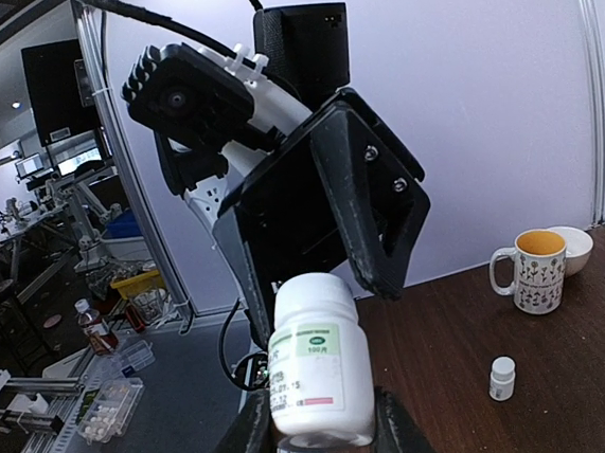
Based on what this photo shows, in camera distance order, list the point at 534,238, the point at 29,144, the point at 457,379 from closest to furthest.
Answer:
the point at 457,379
the point at 534,238
the point at 29,144

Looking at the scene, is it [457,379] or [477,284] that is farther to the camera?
[477,284]

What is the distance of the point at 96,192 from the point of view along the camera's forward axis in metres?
1.173

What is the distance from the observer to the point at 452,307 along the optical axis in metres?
0.591

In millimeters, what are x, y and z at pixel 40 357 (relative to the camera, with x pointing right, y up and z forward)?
(-2013, -1013, 2135)

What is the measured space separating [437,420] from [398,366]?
11.9cm

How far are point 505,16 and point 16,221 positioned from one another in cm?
397.4

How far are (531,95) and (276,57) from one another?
2.090 feet

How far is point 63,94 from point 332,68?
0.723m

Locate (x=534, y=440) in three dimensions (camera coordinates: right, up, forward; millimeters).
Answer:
(272, -259, 313)

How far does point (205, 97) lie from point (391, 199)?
0.309ft

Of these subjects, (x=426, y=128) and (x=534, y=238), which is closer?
(x=534, y=238)

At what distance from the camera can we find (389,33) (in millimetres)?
564

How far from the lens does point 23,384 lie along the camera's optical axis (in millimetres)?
615

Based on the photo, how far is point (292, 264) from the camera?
0.187 m

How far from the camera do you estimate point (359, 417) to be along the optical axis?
7.6 centimetres

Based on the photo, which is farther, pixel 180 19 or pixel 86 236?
pixel 86 236

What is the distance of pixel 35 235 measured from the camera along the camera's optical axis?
3.438 m

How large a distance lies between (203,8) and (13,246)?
3.485 meters

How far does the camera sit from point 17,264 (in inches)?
107.95

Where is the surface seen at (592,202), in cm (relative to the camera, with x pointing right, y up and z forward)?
(70.9, 5.3, 67.8)

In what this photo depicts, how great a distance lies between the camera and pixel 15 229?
274.6 cm

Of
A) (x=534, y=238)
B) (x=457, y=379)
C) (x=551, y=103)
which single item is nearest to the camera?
(x=457, y=379)
